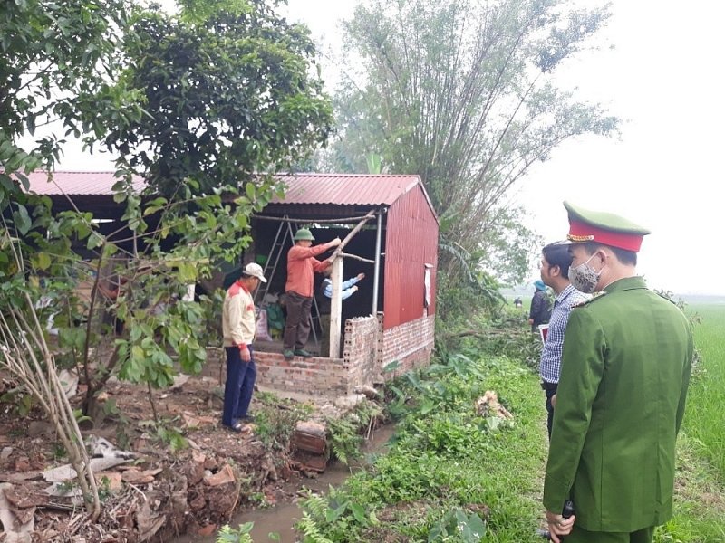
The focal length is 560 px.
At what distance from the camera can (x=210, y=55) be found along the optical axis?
7.72 metres

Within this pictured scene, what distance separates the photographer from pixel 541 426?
20.5ft

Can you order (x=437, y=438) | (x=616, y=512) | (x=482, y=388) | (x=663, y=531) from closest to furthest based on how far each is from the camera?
1. (x=616, y=512)
2. (x=663, y=531)
3. (x=437, y=438)
4. (x=482, y=388)

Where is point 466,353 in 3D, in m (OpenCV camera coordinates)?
(2.25, 1.78, 12.12)

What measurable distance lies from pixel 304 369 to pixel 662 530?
16.4 ft

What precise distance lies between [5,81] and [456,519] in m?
4.82

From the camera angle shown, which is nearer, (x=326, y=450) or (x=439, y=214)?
(x=326, y=450)

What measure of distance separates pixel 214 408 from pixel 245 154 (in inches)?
141

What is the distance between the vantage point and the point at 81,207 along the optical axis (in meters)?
9.60

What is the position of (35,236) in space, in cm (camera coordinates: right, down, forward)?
(-269, -29, 460)

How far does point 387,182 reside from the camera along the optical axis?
9633 mm

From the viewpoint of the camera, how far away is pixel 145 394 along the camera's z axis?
22.6ft

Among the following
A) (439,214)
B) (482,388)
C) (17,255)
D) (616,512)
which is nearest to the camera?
(616,512)

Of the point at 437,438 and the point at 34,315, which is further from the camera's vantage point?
the point at 437,438

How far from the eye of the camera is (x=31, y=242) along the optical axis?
9969mm

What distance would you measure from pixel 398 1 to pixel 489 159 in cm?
518

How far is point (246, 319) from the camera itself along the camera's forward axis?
600 cm

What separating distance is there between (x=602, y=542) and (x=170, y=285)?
4132 millimetres

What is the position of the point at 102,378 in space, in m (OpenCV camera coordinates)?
(-2.48, 1.02, 5.33)

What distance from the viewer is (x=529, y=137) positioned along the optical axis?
17.4 metres

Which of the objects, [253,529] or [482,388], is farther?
[482,388]

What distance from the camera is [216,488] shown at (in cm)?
490

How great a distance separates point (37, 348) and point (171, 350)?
4337 millimetres
